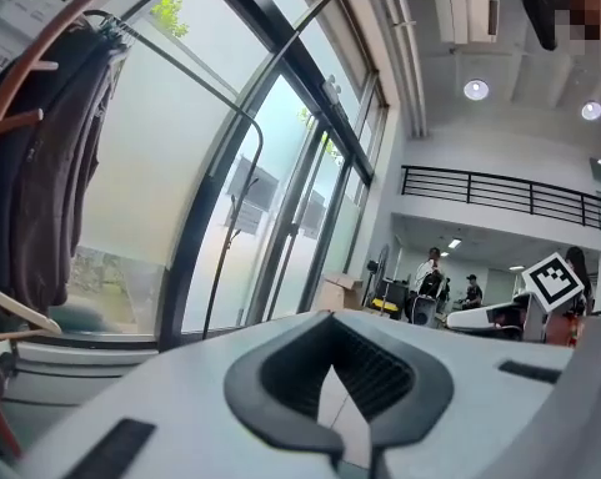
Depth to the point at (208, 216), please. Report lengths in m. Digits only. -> 1.191
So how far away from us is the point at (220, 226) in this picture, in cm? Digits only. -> 131.9
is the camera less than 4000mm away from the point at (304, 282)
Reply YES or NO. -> YES
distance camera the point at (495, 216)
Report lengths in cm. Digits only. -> 261.9
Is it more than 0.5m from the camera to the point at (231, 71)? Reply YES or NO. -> YES
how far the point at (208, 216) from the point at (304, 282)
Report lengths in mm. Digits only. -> 1461
